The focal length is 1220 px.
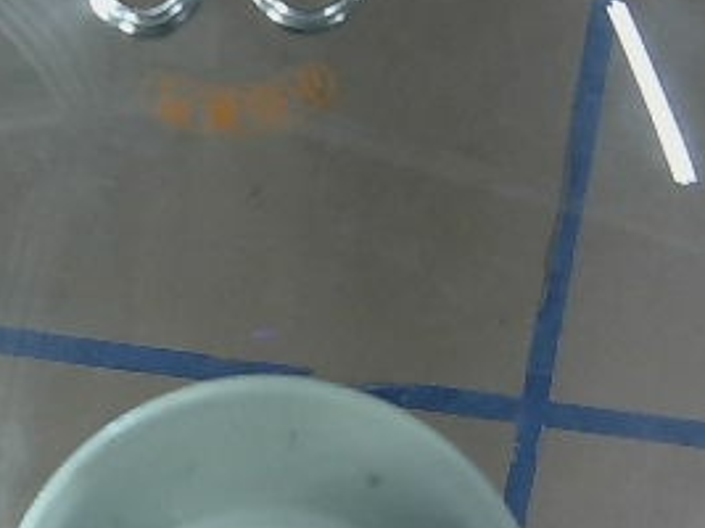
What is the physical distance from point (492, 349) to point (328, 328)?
0.074 m

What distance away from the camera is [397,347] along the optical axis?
41.9 centimetres

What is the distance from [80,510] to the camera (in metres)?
0.152

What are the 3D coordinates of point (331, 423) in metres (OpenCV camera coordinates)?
(-0.003, 0.020, 0.156)

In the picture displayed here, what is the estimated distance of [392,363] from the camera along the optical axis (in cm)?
42.5

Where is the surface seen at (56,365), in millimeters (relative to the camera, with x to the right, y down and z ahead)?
(-98, 34, 399)

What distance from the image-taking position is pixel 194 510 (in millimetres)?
148

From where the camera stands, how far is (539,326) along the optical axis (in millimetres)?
454

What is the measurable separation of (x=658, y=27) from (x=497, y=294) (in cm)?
23.5

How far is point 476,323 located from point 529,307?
2.2 cm

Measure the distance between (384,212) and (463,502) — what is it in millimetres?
243

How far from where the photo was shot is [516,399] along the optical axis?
1.522 ft

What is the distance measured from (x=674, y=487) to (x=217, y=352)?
0.535 ft

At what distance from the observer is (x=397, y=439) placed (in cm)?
15.9

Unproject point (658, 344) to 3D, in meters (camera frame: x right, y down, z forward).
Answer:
(0.108, 0.028, 0.460)

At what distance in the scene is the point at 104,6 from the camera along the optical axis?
211mm

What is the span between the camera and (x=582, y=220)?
43.4 cm
